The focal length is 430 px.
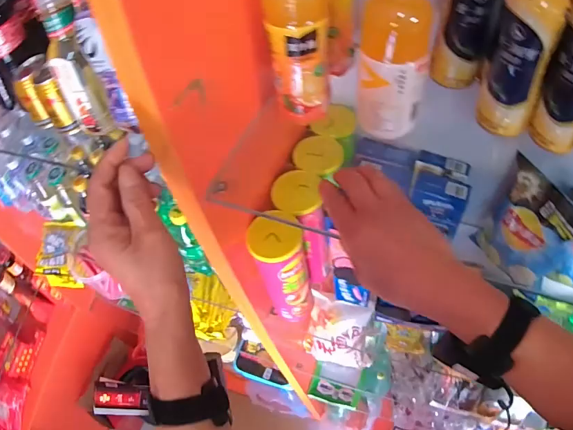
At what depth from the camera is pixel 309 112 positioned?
1.480 ft

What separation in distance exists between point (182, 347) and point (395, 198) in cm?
21.2

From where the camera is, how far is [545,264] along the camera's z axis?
0.560 m

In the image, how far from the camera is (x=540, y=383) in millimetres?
250

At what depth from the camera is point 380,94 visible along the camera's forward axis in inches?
15.42

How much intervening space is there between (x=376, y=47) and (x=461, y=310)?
0.240 metres

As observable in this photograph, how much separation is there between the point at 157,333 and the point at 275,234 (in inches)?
9.95

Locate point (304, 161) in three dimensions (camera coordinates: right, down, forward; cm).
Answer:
(2.4, -7.2, 58.0)

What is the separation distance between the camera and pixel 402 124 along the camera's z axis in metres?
0.414

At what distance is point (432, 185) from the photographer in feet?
2.037

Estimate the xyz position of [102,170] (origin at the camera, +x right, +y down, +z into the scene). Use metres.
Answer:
(-0.137, -0.033, 0.291)

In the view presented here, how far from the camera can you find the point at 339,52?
0.475 meters

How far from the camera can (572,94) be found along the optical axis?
0.344m

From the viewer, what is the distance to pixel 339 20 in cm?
45.4

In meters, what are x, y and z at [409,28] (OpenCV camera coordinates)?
(0.100, -0.166, 0.337)
